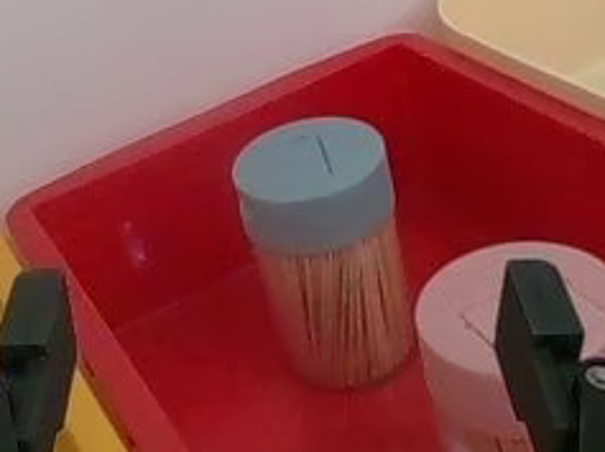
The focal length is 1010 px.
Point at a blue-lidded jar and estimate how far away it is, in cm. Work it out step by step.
Position in the image: (317, 254)
Endpoints: (298, 120), (364, 385)
Apparent size = √((364 − 298)² + (385 − 120)²) = 273 px
Actual size ≈ 9.4 cm
Distance from the camera = focal length × actual size / apparent size = 1010 × 9.4 / 273 = 34.8 cm
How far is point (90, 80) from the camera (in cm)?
40.0
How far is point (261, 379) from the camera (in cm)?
36.7
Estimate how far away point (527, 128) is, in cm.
36.6
